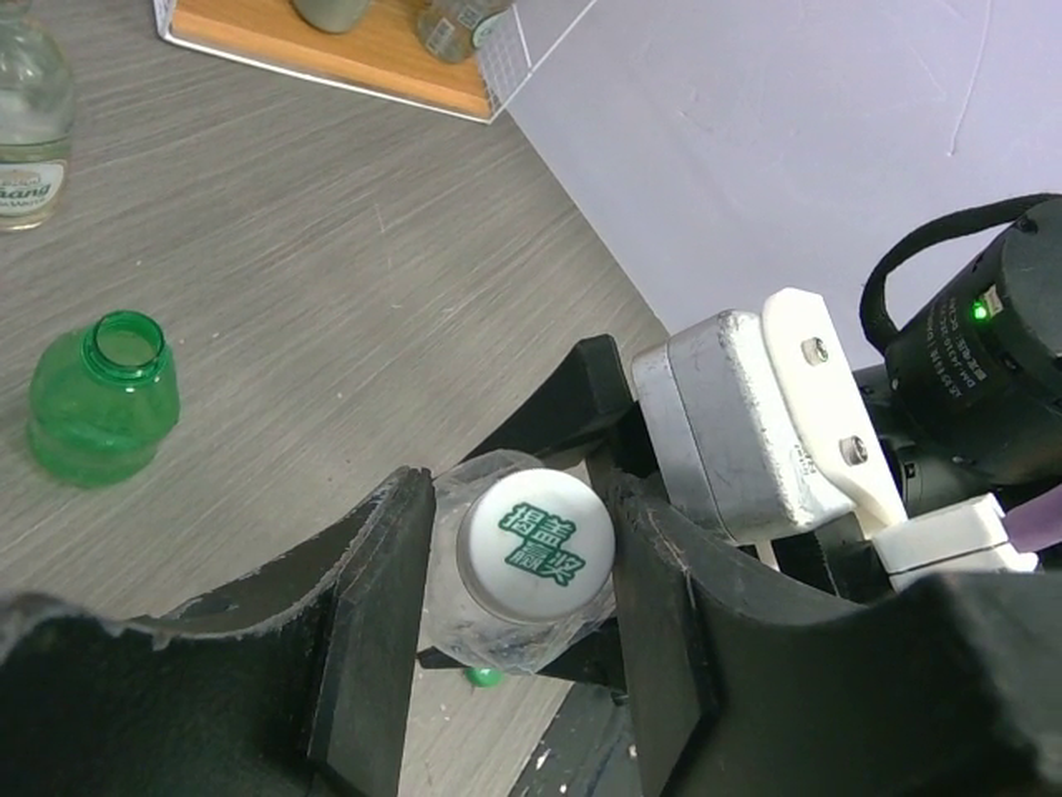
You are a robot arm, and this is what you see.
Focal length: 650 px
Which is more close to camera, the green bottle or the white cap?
The white cap is the nearer one.
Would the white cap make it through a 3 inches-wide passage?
Yes
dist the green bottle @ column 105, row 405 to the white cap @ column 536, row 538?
I get 9.2 inches.
